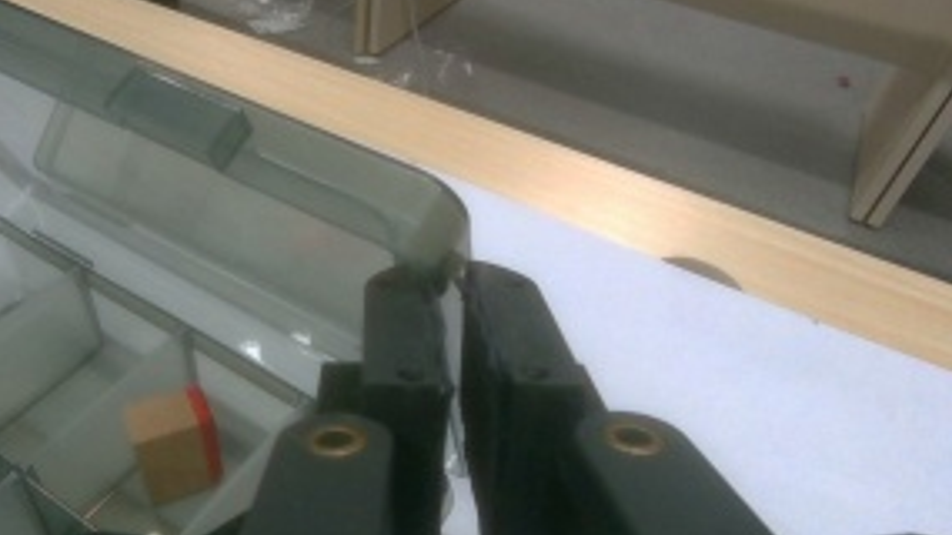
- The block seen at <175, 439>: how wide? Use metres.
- About 0.023 m.
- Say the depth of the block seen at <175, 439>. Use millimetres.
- About 210 mm.
